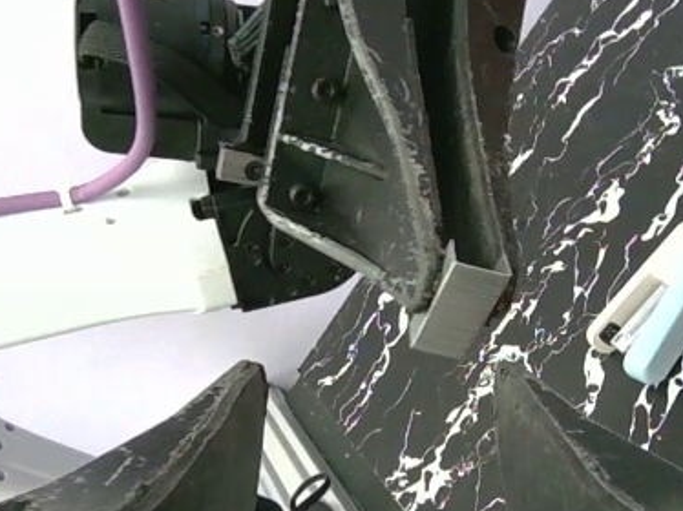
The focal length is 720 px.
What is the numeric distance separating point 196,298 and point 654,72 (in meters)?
0.449

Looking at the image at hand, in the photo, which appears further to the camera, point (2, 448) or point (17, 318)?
point (2, 448)

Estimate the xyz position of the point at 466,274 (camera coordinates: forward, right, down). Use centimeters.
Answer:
(14.3, 2.5, 0.4)

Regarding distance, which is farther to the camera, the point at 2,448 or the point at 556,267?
the point at 556,267

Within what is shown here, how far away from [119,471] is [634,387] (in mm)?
432

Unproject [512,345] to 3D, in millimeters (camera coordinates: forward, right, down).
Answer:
(556, 135, 71)

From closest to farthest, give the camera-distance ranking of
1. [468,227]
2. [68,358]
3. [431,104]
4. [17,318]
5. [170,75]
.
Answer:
[468,227]
[431,104]
[170,75]
[17,318]
[68,358]

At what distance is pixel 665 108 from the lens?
554mm

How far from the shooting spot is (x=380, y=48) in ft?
0.564

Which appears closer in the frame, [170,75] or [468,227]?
[468,227]

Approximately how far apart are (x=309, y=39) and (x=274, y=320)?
2.039 feet

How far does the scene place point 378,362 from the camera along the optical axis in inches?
26.46

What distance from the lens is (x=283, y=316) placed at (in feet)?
2.640

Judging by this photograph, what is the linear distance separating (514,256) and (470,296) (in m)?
0.014

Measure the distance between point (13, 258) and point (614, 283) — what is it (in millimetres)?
393

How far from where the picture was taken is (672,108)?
54.9 centimetres

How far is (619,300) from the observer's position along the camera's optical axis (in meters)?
0.463

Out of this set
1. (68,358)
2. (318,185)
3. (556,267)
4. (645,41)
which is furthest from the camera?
(68,358)

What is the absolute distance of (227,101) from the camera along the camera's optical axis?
11.06 inches

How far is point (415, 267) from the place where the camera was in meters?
0.150

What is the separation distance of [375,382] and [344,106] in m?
0.489

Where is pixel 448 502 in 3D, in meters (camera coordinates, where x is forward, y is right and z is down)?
(0.528, 0.081, 0.187)

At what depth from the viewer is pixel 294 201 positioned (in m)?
0.207
